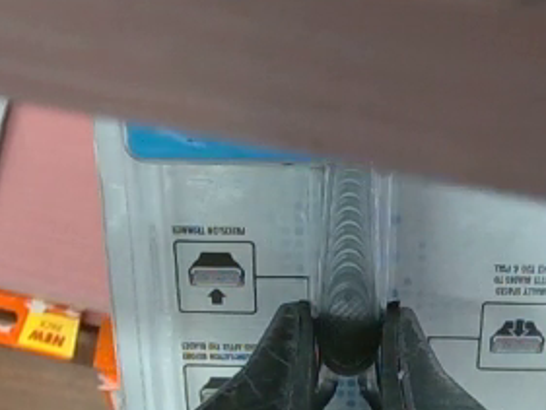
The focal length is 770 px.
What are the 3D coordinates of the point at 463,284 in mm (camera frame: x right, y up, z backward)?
(39, -16, -154)

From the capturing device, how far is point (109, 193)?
0.508 feet

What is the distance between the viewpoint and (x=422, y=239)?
15.1cm

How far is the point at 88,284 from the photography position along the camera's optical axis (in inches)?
7.86

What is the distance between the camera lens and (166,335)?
16.0 centimetres

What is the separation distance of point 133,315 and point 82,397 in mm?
253

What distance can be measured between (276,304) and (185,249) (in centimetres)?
2.1

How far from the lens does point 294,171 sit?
14.9cm

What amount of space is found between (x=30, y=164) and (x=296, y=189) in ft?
0.31

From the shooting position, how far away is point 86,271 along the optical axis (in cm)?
20.1

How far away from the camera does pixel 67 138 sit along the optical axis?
0.21 metres

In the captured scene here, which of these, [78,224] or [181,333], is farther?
[78,224]

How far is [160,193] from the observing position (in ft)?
0.50

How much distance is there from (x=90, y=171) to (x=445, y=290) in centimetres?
10.3

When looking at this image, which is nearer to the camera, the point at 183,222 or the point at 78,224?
the point at 183,222

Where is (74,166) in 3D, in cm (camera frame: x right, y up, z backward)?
(-5.2, 1.0, -21.0)

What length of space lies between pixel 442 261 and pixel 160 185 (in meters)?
0.06

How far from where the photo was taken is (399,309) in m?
0.14

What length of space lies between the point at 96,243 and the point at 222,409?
0.12 m

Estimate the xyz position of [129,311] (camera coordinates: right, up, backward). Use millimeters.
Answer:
(-29, -22, -161)
